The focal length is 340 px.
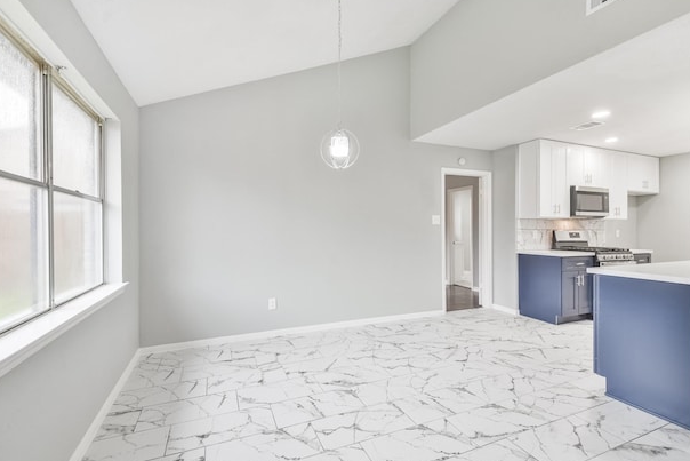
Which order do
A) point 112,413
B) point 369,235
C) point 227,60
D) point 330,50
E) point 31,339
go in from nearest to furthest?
point 31,339 < point 112,413 < point 227,60 < point 330,50 < point 369,235

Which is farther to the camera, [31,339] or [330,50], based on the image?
[330,50]

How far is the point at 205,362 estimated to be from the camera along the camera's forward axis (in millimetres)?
3187

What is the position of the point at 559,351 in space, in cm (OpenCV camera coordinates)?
(210, 118, 335)

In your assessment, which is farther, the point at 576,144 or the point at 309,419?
the point at 576,144

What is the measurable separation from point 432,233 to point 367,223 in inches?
39.5

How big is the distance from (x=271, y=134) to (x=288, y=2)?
152 centimetres

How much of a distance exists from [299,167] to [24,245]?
2656mm

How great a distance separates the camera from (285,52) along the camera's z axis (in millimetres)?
3225

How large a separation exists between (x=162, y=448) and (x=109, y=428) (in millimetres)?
474

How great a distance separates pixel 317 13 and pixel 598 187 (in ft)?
14.7

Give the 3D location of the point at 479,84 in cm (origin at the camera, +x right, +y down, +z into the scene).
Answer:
(129, -141, 328)

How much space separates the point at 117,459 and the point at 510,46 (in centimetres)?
398

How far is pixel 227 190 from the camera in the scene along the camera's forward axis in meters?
3.64

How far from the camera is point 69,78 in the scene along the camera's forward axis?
1.93 meters

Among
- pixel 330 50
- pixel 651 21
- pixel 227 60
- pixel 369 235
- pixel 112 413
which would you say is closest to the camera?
pixel 651 21

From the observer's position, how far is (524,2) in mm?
2755

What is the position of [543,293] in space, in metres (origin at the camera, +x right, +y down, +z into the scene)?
(2.53, 0.80, 4.37)

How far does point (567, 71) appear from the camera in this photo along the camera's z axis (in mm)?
2462

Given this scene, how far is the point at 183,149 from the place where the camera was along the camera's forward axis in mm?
3476

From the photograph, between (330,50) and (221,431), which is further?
(330,50)

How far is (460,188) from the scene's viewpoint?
22.6ft

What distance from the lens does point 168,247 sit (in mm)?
3461
